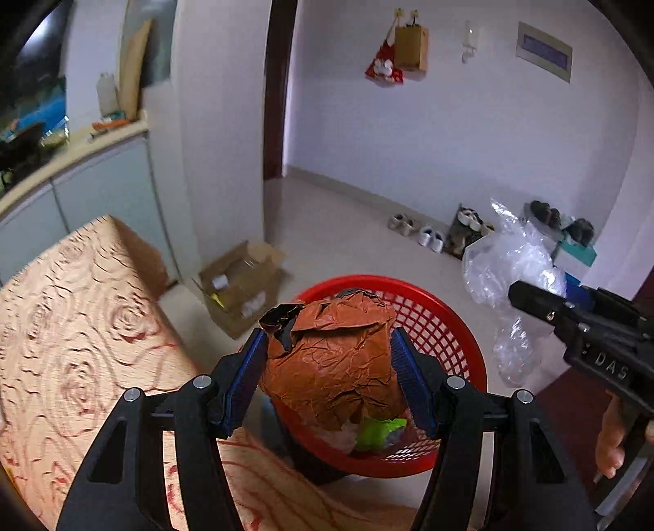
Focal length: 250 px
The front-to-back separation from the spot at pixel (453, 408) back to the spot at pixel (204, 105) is 45.9 centimetres.
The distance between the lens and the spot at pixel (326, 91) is 155.8 centimetres.
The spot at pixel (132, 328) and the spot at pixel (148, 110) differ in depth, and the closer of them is the spot at pixel (132, 328).
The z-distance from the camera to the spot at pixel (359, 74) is 135.9 centimetres.
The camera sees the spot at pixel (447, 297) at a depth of 122.3 centimetres.
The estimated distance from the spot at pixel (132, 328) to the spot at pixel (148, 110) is 79.2 centimetres.
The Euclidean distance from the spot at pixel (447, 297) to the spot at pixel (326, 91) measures 167.0 centimetres.
